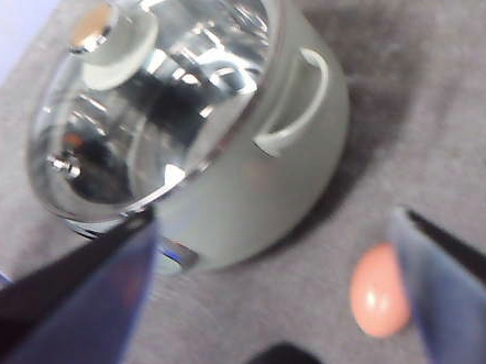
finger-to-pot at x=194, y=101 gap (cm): 37.1
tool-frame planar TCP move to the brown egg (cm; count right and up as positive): [6.5, -14.4]
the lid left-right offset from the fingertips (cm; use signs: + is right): -10.6
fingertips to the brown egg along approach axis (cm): 13.4
